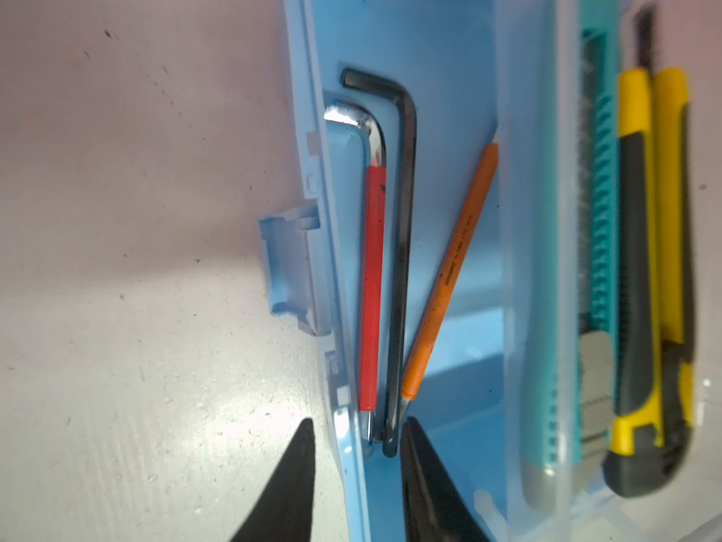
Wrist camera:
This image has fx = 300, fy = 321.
1. Find which of the ribbed cutter located at column 599, row 188 and the case located at column 435, row 70 lies farther from the camera.
The case.
2. How far apart, point to point, are the ribbed cutter located at column 599, row 188 and the case located at column 435, row 70?
12.0 centimeters.
3. Estimate depth: the sleeved hex key located at column 372, row 281.
17.3 centimeters.
4. If I'm looking through this camera, how far away is the plain hex key located at column 403, row 258?
18.1 centimeters.
5. Kindly provide the distance between point column 454, row 123 and the plain hex key located at column 403, row 258.
8.3 centimeters.
6. From where the camera stands, is point column 468, row 279 or point column 269, row 60 closer?
Point column 269, row 60.
